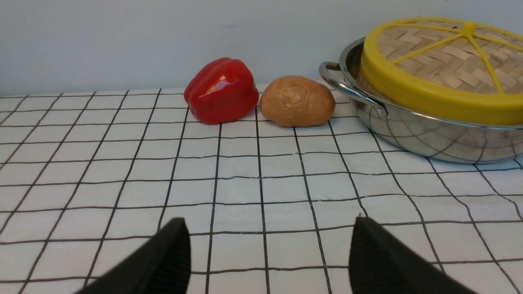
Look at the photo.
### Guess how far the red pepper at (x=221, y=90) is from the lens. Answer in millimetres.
Close to 450 millimetres.

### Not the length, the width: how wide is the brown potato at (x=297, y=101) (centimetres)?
About 6.2 centimetres.

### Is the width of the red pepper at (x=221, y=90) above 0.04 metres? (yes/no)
yes

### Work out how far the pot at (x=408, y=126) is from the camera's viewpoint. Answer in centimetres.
39.9 centimetres, roughly.

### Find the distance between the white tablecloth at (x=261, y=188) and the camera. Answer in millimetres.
Maybe 378 millimetres.

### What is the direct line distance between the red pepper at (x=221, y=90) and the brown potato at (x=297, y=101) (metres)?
Roughly 0.094 metres.

